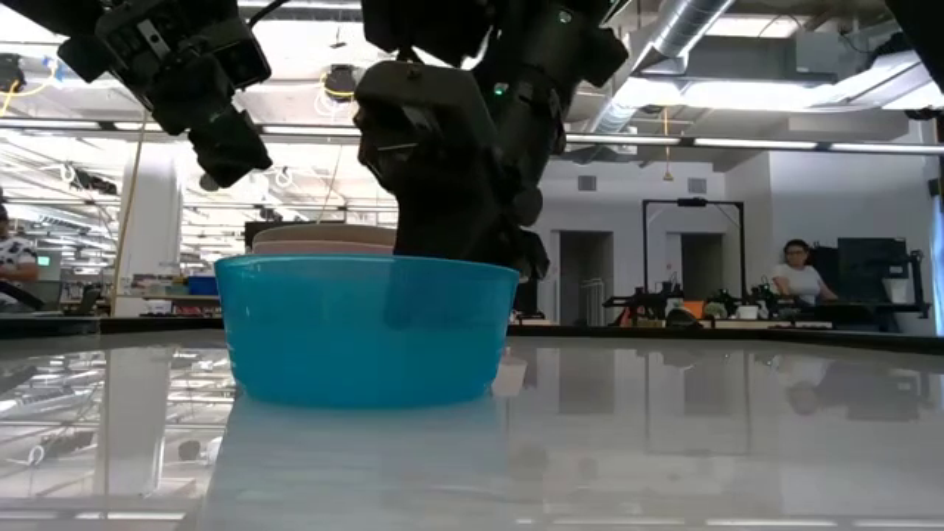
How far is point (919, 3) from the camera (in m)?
0.360
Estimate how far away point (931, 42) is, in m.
0.366
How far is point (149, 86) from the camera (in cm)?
39.1
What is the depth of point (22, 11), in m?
0.434
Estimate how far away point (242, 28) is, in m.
0.426
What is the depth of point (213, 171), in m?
0.461
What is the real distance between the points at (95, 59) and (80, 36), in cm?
2.2
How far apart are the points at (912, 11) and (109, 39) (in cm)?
58.6
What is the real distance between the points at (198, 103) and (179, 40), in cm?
7.9
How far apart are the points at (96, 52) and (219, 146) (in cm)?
13.7
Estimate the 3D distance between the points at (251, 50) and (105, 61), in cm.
12.1
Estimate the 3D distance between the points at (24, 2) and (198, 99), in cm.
19.6
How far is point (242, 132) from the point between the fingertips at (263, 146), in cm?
2.0
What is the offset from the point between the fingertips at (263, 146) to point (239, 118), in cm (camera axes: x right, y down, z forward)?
-1.3, -1.9, -1.3
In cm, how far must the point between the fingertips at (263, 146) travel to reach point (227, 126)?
2.9
